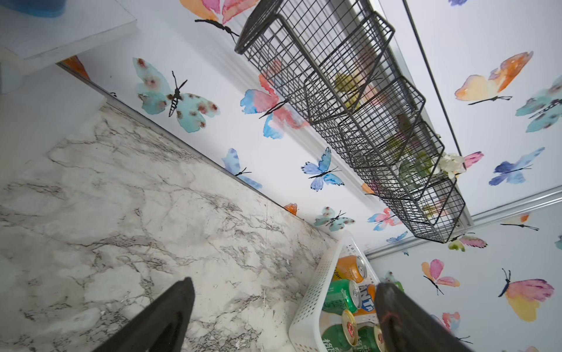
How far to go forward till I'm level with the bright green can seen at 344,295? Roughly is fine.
21 centimetres
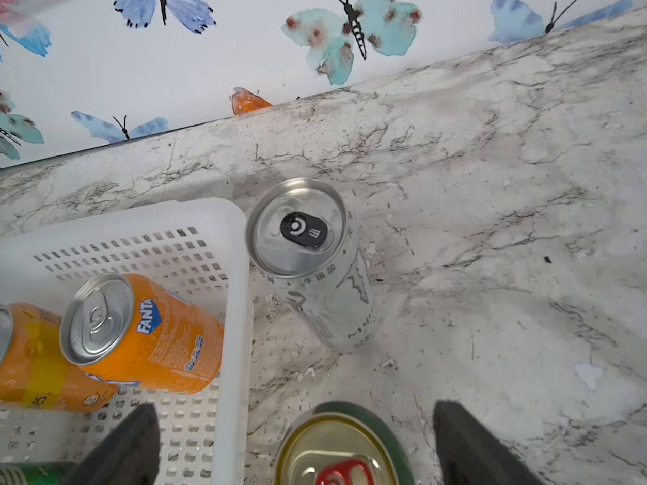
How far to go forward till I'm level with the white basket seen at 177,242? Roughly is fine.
18 centimetres
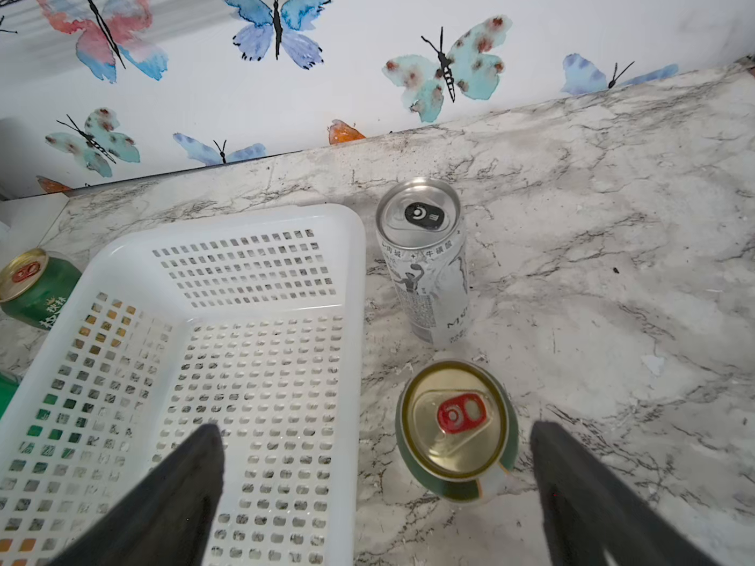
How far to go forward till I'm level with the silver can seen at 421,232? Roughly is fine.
13 centimetres
